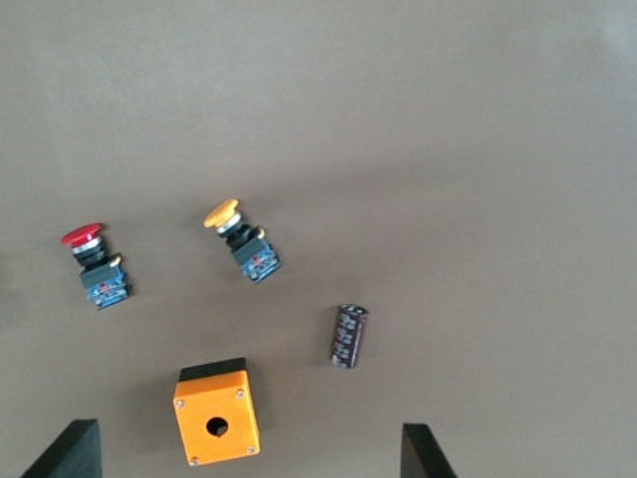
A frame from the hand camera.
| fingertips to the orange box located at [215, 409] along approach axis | 32.2 centimetres |
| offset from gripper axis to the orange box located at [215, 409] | left 5.8 centimetres; down 13.4 centimetres |
